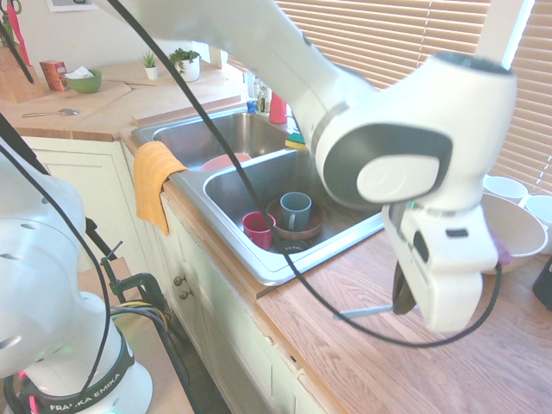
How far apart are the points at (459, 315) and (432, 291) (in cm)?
3.9
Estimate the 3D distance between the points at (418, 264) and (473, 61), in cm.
21.3
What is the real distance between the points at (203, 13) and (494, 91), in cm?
22.6
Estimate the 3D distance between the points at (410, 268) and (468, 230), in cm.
9.5
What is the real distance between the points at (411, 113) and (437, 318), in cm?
20.8
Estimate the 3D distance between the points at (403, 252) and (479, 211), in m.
0.108
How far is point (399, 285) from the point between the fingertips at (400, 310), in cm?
5.6
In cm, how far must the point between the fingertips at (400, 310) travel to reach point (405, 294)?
6.0
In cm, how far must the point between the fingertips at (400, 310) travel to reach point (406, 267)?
11.2
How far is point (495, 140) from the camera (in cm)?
29.2
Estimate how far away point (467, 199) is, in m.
0.329
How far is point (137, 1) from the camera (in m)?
0.195
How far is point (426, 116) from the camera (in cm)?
27.8
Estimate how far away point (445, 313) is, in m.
0.341
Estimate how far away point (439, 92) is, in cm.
27.4
